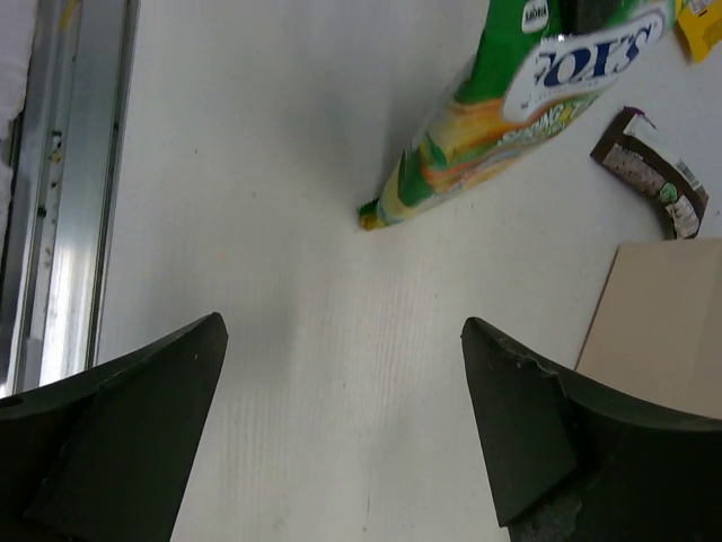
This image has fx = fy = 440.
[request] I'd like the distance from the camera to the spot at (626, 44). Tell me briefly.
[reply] Maybe 18.8 centimeters.
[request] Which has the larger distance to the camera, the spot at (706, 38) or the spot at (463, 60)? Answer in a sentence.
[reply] That would be the spot at (706, 38).
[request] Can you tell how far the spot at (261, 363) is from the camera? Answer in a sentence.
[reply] The camera is 25.0 centimeters from the spot at (261, 363).
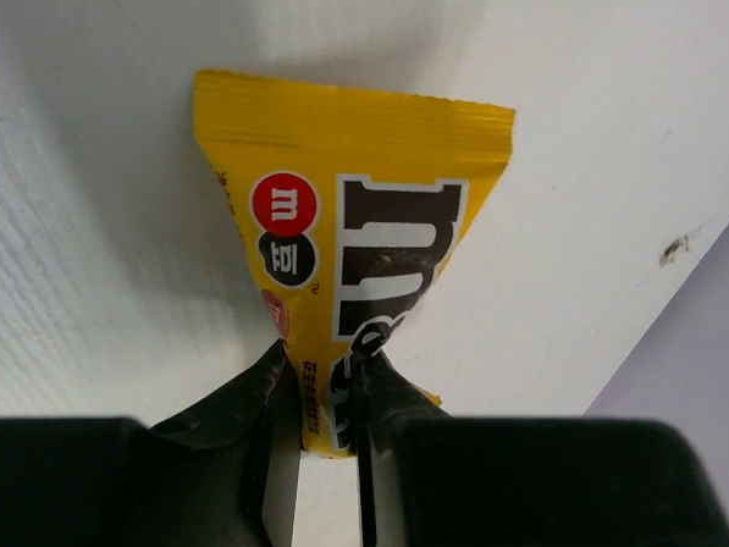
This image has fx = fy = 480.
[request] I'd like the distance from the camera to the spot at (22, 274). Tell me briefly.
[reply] Maybe 9.8 centimeters.
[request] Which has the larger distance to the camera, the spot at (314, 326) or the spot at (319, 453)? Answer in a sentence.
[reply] That would be the spot at (319, 453).
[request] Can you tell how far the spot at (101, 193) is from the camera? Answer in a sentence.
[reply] The camera is 9.5 centimeters from the spot at (101, 193).
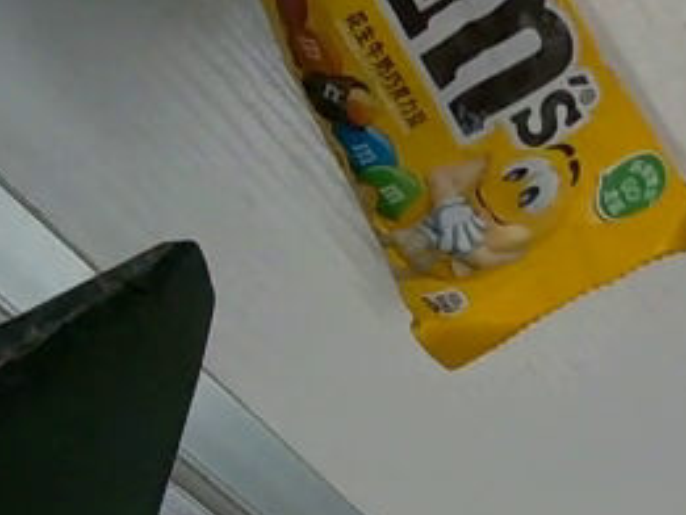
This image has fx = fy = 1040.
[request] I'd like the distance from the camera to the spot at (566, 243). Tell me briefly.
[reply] Maybe 20.1 centimeters.
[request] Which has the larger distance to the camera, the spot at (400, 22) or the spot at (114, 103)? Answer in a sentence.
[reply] That would be the spot at (114, 103).
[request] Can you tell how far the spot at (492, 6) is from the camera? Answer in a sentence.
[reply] The camera is 16.7 centimeters from the spot at (492, 6).
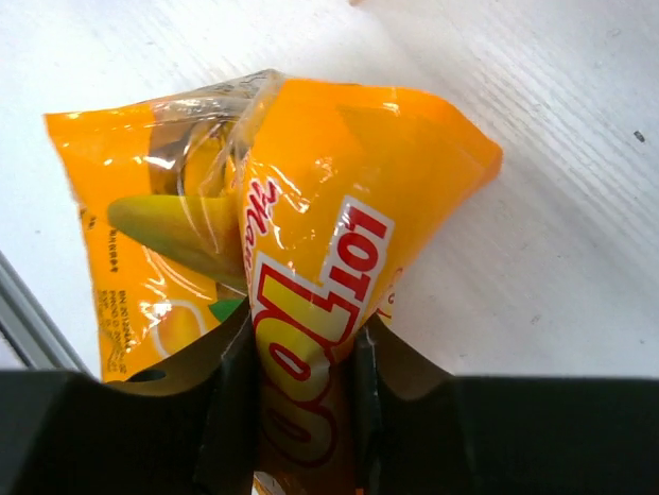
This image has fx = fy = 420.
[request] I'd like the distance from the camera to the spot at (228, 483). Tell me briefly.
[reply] Maybe 7.8 centimeters.
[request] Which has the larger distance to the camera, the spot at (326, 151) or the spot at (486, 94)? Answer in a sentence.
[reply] That would be the spot at (486, 94).
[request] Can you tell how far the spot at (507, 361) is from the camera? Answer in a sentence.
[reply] The camera is 16.8 centimeters from the spot at (507, 361).
